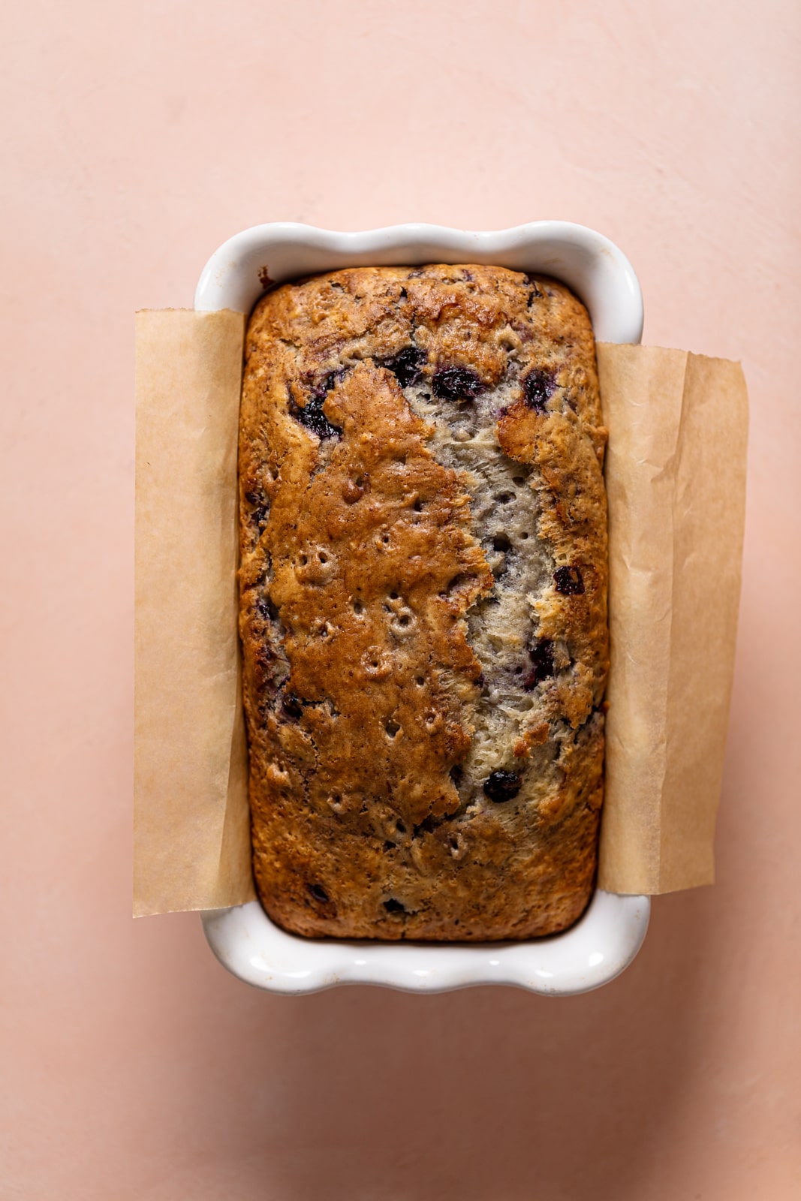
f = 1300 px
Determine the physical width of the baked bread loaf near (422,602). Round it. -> 5in
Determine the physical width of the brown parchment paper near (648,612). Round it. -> 8in
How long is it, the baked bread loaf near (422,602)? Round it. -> 9in
